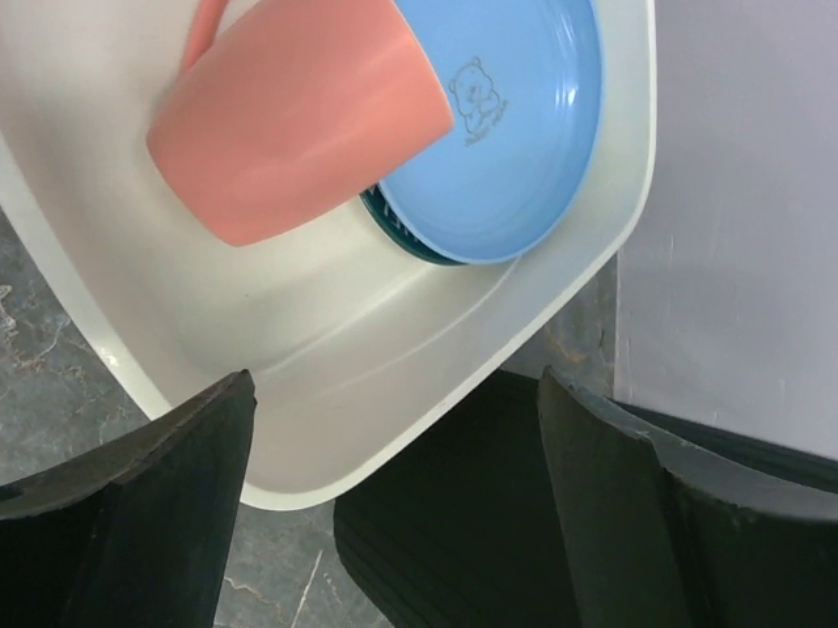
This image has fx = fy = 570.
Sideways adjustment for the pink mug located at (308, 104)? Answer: Looks like 31 mm to the left.
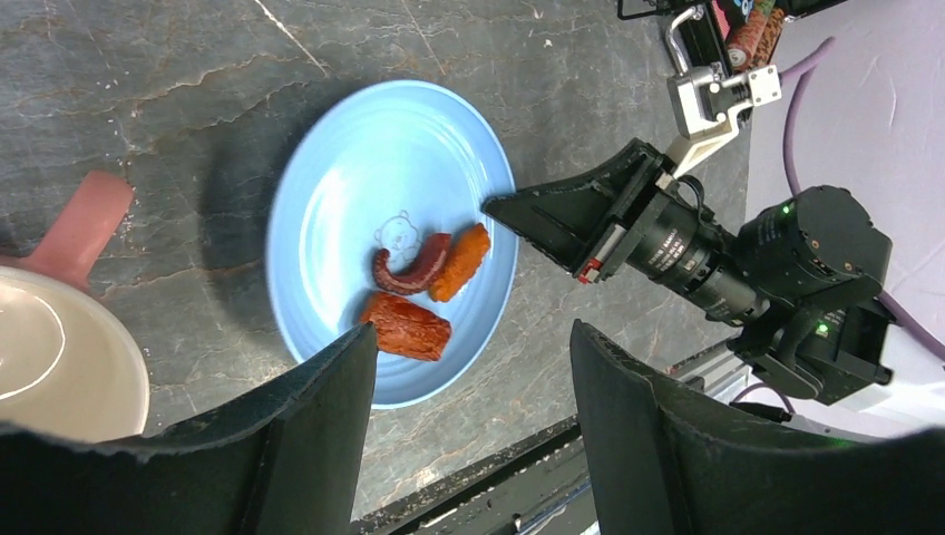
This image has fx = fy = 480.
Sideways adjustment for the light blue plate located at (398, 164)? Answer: Looks like 49 mm to the left.
